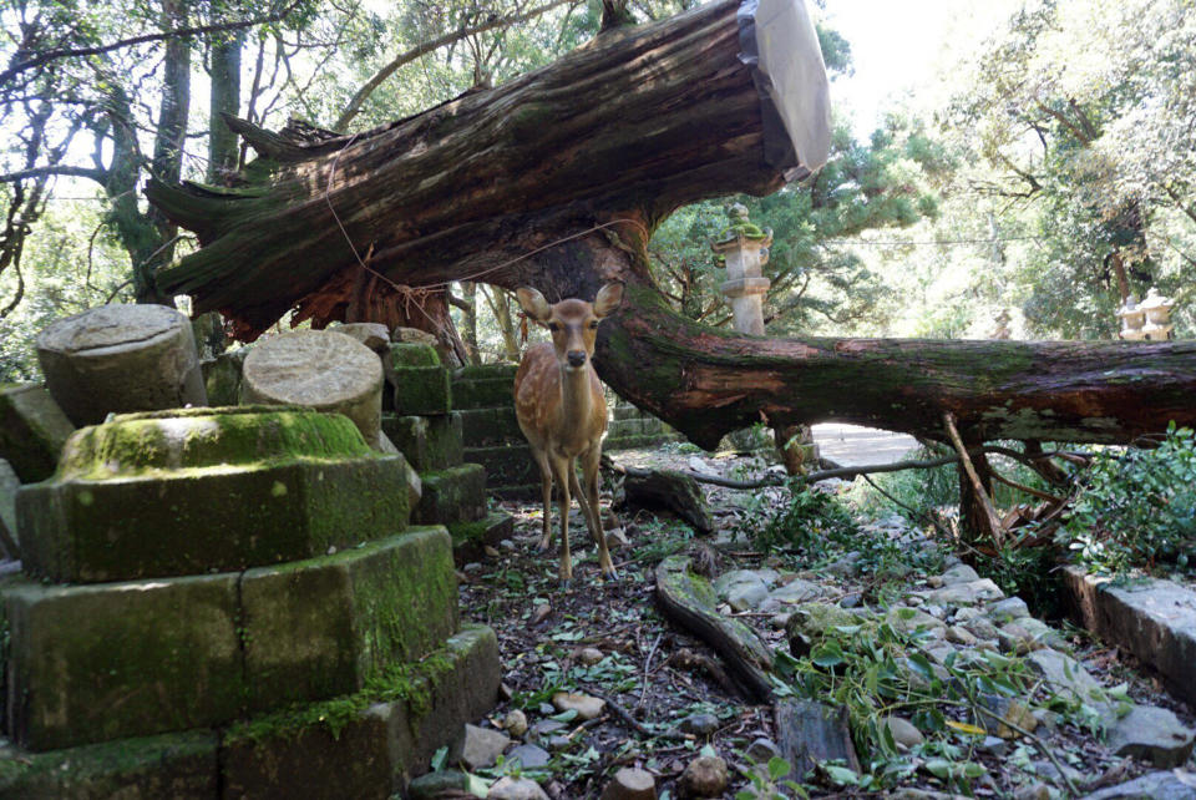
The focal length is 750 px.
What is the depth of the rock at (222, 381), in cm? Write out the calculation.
Edge pixels: (226, 352), (226, 406)
Real size: about 30.3 cm
Size in the image = 406 - 352 = 54 px
Depth = focal length * real size / size in the image = 750 * 30.3 / 54 = 420.8 cm
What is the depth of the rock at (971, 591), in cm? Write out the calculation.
Edge pixels: (927, 600), (999, 587)
Real size: about 35.6 cm
Size in the image = sqrt((999 - 927)^2 + (600 - 587)^2) = 73 px
Depth = focal length * real size / size in the image = 750 * 35.6 / 73 = 365.8 cm
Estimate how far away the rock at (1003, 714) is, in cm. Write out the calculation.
Edge pixels: (976, 711), (1037, 723)
Real size: about 19.8 cm
Size in the image = sqrt((1037 - 976)^2 + (723 - 711)^2) = 62 px
Depth = focal length * real size / size in the image = 750 * 19.8 / 62 = 239.5 cm
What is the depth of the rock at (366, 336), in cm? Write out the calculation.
Edge pixels: (334, 324), (387, 349)
Real size: about 35.3 cm
Size in the image = sqrt((387 - 334)^2 + (349 - 324)^2) = 59 px
Depth = focal length * real size / size in the image = 750 * 35.3 / 59 = 448.7 cm
